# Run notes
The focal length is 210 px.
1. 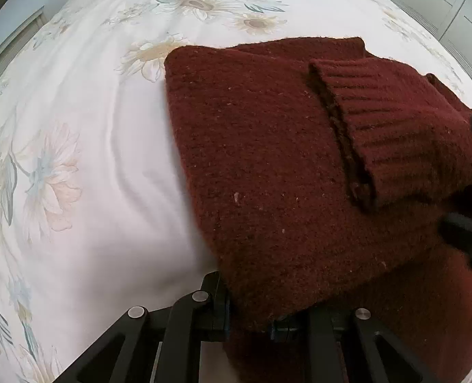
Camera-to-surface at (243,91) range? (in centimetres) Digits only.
11.0
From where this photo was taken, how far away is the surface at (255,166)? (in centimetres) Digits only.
9.5
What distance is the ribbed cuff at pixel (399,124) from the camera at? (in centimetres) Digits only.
9.1
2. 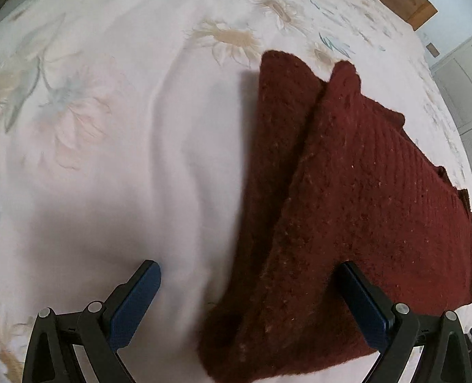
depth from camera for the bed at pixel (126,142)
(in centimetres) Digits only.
10.6
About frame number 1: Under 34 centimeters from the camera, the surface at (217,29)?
Yep
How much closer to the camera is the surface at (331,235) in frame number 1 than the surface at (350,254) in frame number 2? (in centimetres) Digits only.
2.2
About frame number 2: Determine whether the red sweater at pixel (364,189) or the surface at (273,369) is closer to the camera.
surface at (273,369)
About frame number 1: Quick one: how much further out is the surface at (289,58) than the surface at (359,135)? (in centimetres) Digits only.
4.6
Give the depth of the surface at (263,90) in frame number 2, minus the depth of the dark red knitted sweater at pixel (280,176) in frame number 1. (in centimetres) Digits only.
2.6
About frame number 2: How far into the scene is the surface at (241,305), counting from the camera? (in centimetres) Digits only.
9.2
